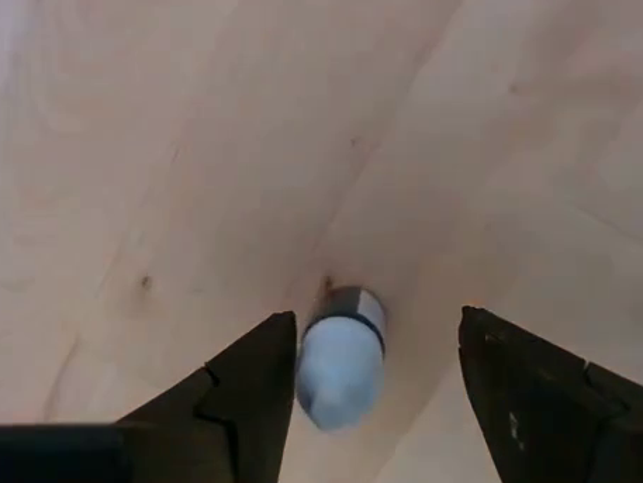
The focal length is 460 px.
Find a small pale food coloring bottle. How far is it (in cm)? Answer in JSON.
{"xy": [339, 362], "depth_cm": 8.7}
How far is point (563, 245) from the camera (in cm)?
11.0
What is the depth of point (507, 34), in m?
0.105
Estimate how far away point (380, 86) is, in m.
0.110
